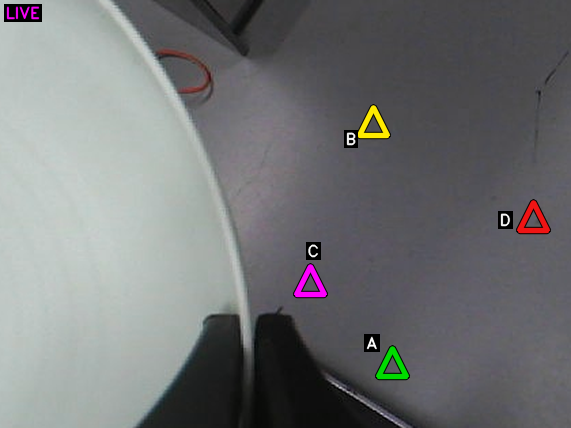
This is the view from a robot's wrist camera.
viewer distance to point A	106.0 cm.
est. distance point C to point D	35.9 cm.
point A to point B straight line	39.9 cm.
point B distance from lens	115.3 cm.
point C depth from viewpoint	112.4 cm.
